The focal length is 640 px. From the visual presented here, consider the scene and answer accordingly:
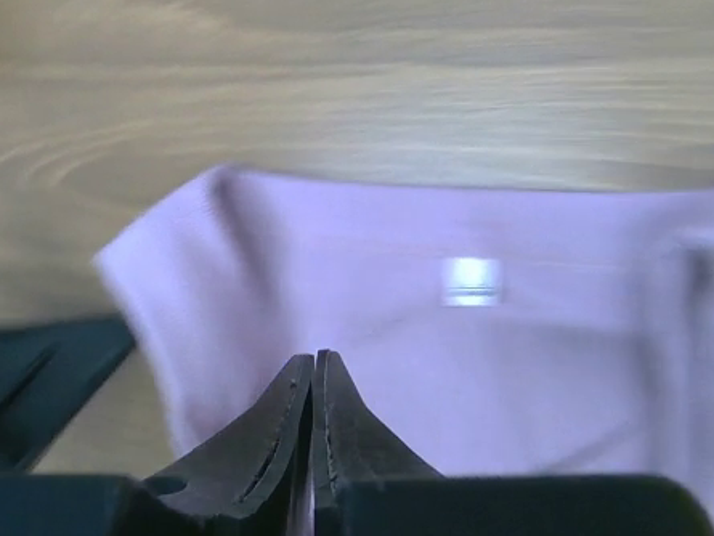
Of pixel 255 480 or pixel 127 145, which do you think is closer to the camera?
pixel 255 480

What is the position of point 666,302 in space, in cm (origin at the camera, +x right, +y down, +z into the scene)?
(8.7, 1.0, 17.9)

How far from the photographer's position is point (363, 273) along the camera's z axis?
22.2 centimetres

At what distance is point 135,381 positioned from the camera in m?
0.282

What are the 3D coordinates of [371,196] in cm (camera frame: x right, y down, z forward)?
(0.5, -2.4, 21.8)

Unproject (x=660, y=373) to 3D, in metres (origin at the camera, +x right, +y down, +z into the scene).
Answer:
(0.086, 0.030, 0.181)

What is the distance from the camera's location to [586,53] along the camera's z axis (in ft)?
0.601

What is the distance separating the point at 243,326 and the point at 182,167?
7.7 cm

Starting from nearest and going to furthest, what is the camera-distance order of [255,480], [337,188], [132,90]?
[255,480]
[337,188]
[132,90]

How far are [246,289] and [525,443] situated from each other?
0.352 feet

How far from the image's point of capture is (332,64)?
220mm

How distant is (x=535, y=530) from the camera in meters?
0.032

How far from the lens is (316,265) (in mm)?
229

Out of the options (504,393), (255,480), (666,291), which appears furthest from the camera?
(504,393)

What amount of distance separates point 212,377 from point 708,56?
0.176m

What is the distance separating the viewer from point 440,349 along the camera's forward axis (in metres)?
0.212

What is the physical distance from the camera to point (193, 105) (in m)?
0.250

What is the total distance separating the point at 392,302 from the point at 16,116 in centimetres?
21.2

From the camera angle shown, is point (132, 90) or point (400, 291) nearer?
point (400, 291)

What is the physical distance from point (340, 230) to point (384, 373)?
0.052 m

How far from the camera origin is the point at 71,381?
243mm

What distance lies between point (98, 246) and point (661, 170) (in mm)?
228

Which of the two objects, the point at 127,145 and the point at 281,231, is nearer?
the point at 281,231
